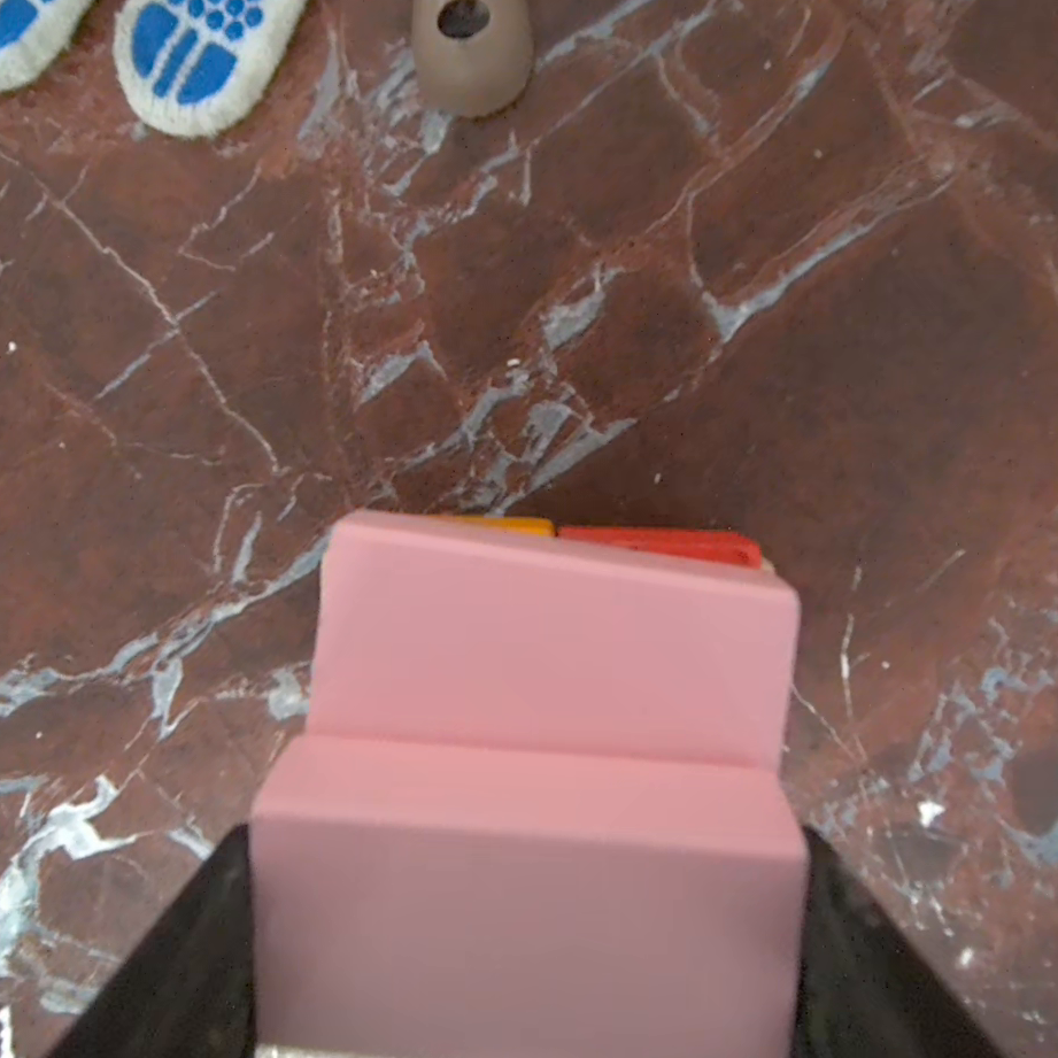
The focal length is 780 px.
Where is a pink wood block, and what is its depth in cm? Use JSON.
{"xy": [488, 639], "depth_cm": 9.9}
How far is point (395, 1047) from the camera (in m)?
0.09
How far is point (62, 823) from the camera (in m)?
0.15
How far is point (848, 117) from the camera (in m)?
0.14
